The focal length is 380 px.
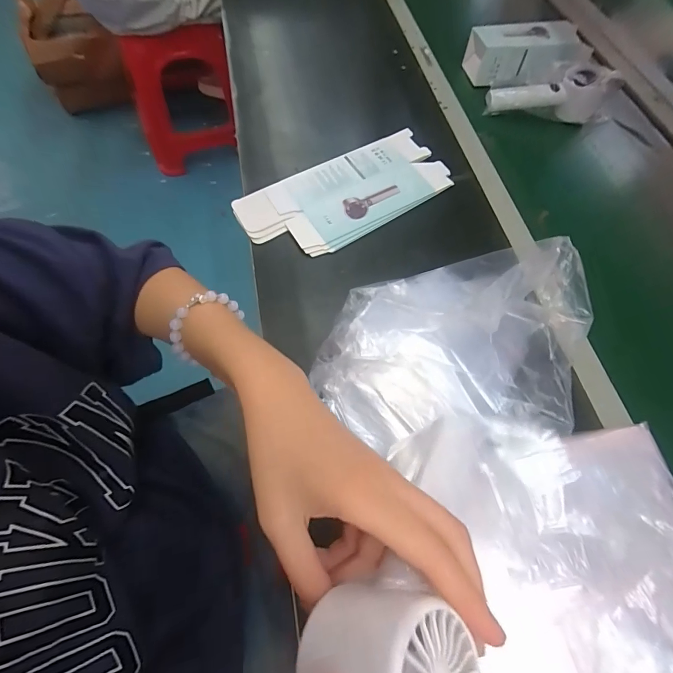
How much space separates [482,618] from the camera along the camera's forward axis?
0.560 feet

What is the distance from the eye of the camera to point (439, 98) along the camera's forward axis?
1.844ft

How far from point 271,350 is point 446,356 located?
189 millimetres

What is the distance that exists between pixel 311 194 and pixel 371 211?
0.078 metres

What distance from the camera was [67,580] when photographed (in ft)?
0.865

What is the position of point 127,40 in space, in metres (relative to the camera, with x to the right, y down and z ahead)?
(-0.579, -0.825, 1.041)

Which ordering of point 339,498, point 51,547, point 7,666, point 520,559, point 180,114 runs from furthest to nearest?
point 180,114 → point 520,559 → point 51,547 → point 7,666 → point 339,498

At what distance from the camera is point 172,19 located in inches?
38.02

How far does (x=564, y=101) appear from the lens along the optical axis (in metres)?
0.523

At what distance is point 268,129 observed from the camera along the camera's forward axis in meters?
0.528

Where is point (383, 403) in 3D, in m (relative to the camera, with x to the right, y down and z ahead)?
(0.046, 0.062, 0.363)

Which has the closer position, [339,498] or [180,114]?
[339,498]

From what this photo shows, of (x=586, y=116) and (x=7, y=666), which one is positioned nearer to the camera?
(x=7, y=666)

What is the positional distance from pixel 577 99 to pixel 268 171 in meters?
0.455

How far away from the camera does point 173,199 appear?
1.387m

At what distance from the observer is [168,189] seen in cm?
137.2

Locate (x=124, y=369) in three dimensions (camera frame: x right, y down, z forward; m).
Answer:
(-0.189, 0.029, 0.355)

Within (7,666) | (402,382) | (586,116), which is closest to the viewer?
(7,666)

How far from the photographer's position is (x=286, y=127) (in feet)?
1.736

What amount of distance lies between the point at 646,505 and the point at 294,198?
46.2cm

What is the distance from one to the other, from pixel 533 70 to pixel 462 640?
2.267ft

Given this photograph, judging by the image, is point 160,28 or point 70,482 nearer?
point 70,482

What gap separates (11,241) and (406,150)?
0.436m
